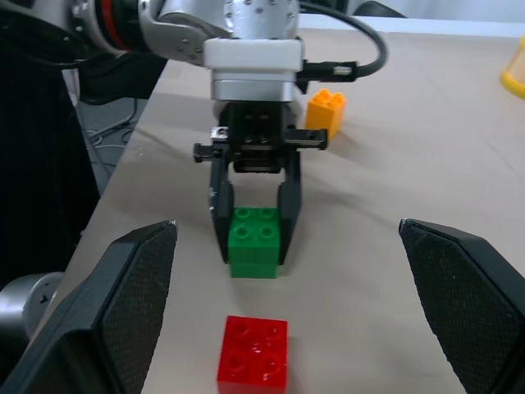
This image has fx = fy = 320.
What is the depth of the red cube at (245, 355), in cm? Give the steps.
Actual size ≈ 3.1 cm
Edges: (221, 355), (286, 355)
Apparent size = 286 - 221 = 65 px
Distance from the camera = focal length · actual size / apparent size = 320 · 3.1 / 65 = 15.3 cm
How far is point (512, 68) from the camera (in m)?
0.445
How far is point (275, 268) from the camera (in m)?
0.211
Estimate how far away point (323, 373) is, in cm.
16.8
